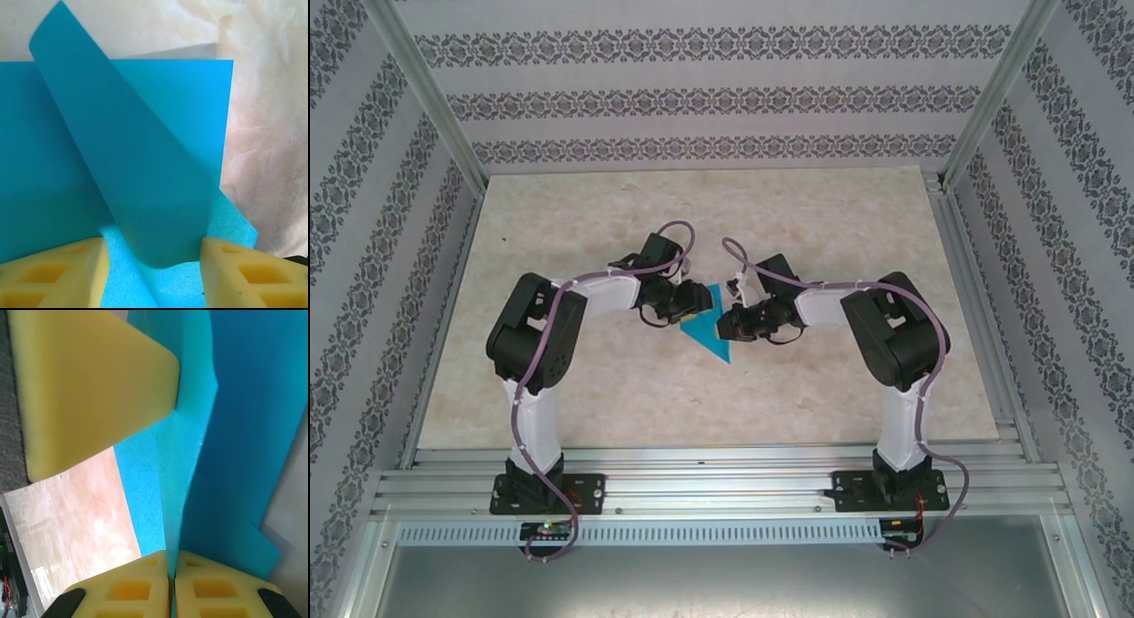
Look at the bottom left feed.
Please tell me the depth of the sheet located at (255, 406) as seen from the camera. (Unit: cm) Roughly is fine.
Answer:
7 centimeters.
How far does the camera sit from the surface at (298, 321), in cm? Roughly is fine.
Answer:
6 centimeters from the camera.
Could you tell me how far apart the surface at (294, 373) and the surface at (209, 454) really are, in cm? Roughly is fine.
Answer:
That's roughly 3 centimeters.
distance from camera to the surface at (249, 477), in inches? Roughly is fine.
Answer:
Its depth is about 3 inches.
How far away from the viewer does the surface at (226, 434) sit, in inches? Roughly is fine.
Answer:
3 inches from the camera.
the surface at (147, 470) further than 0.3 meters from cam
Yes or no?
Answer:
No
